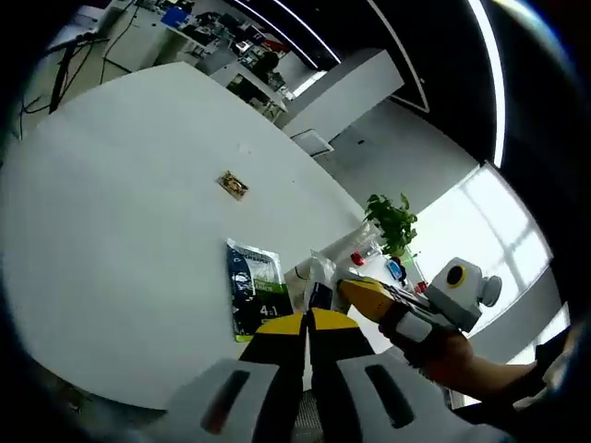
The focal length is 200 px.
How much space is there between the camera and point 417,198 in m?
2.378

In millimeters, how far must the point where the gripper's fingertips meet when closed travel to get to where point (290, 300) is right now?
226

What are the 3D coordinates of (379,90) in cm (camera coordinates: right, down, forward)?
(126.7, -206.8, 241.3)

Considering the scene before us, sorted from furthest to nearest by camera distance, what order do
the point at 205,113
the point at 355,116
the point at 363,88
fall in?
the point at 355,116 → the point at 363,88 → the point at 205,113

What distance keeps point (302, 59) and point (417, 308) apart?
663.6 centimetres

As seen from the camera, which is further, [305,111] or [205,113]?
[305,111]

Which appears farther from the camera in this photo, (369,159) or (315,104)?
(369,159)

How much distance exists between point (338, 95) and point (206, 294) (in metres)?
3.027

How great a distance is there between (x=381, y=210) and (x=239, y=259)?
36.55 inches

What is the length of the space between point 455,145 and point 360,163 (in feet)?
5.694

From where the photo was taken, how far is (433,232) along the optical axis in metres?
2.125

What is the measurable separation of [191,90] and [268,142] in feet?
1.279

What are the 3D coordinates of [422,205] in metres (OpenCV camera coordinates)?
(1.700, -0.212, 2.309)

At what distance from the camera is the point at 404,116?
113.89 inches

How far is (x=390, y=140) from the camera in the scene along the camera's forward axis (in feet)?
9.651

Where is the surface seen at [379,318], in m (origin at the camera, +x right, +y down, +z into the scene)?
(0.073, 0.089, 0.149)

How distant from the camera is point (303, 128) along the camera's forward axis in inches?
109.29

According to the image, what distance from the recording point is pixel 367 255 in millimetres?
332

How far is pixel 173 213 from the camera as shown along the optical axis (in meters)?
0.239

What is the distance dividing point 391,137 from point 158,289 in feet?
11.906

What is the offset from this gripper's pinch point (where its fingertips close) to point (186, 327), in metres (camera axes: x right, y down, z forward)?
(-0.123, 0.068, 0.043)

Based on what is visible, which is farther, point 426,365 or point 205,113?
point 205,113

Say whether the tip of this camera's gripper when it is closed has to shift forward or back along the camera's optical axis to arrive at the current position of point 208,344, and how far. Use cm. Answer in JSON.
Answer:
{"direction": "forward", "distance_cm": 4.8}

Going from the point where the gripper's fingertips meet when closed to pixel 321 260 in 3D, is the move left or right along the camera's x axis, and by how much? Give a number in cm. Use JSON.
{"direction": "right", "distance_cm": 2.1}

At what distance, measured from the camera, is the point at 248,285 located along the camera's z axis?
272 millimetres

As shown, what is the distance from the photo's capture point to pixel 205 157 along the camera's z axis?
1.231ft

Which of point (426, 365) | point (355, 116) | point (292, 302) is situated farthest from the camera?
point (355, 116)
